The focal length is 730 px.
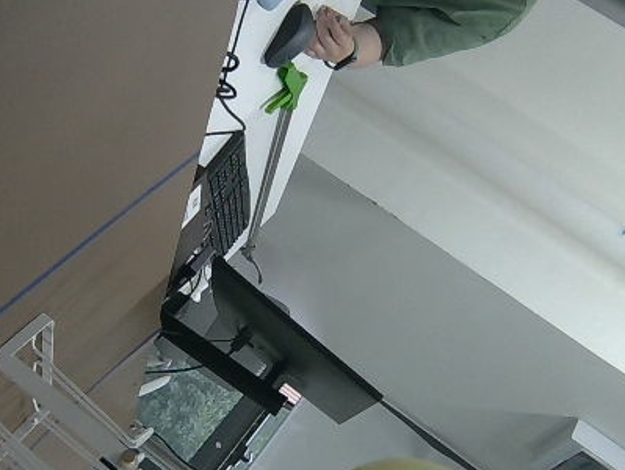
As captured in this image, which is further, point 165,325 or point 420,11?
point 420,11

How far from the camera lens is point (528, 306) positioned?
7.831ft

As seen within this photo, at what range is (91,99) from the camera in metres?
0.564

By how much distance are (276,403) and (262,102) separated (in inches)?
20.53

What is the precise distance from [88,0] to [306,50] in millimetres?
832

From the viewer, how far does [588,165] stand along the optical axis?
2774 mm

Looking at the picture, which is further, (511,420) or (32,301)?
(511,420)

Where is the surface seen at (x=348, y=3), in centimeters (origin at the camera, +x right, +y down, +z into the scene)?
(6.4, -42.0, 136.5)

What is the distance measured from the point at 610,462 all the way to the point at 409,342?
78.3 centimetres

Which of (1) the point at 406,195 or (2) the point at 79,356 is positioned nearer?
(2) the point at 79,356

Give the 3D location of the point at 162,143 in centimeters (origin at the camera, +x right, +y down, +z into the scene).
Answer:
(-15.2, -9.2, 73.1)

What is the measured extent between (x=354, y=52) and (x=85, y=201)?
87.5cm

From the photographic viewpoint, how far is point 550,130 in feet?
9.099

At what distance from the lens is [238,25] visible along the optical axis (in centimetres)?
98.4

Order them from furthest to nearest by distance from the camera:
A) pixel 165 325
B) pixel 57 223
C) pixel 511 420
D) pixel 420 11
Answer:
1. pixel 511 420
2. pixel 420 11
3. pixel 165 325
4. pixel 57 223

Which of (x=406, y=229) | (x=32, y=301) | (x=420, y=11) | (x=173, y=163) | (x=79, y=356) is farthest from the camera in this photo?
(x=406, y=229)

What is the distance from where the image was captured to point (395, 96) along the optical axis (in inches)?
104.29

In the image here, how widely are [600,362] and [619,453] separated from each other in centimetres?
40.0

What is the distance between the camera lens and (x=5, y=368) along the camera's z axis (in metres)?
0.675

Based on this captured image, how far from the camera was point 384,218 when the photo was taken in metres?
2.479

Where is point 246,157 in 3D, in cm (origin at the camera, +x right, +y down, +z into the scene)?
(-12.5, -14.6, 137.8)

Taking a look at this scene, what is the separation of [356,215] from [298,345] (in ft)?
4.867

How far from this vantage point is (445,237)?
245.8 centimetres
